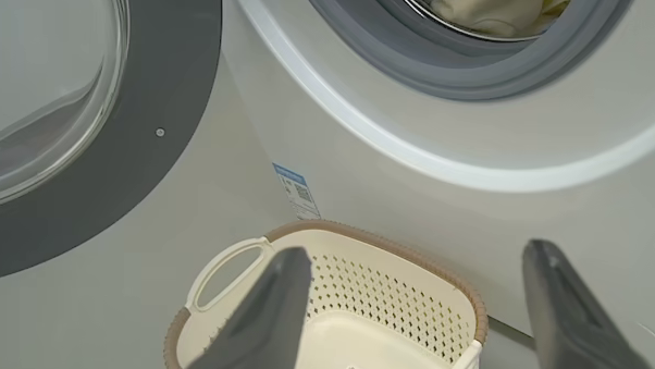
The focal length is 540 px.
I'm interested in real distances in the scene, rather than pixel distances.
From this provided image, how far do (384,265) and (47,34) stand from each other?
365mm

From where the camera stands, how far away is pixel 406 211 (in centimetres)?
56.9

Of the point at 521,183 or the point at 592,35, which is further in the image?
the point at 521,183

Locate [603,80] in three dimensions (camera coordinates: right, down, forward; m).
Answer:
(0.177, -0.068, 0.326)

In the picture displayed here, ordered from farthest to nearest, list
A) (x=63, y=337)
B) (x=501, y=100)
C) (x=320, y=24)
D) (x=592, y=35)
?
1. (x=63, y=337)
2. (x=320, y=24)
3. (x=501, y=100)
4. (x=592, y=35)

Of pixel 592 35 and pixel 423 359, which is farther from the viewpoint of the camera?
pixel 423 359

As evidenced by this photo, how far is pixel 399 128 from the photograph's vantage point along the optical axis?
51.7cm

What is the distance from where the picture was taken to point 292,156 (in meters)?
0.678

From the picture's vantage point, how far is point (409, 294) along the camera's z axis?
1.858 feet

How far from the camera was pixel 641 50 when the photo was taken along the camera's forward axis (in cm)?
29.4

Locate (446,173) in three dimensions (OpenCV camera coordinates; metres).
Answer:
(0.108, -0.009, 0.481)

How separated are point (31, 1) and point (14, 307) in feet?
1.941

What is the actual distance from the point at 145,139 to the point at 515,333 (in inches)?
17.09

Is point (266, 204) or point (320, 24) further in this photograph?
point (266, 204)

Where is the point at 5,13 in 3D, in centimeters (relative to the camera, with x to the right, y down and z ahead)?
(-23.3, -12.5, 43.3)

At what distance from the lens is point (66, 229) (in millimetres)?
545

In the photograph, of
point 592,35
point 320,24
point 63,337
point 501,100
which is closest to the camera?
point 592,35

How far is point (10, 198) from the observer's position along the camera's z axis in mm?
505

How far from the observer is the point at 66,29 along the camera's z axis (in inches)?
18.24

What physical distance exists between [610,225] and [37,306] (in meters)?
0.808

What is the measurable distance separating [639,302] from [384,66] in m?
0.292

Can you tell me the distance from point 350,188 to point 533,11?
275mm

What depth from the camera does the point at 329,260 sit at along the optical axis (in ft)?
2.081
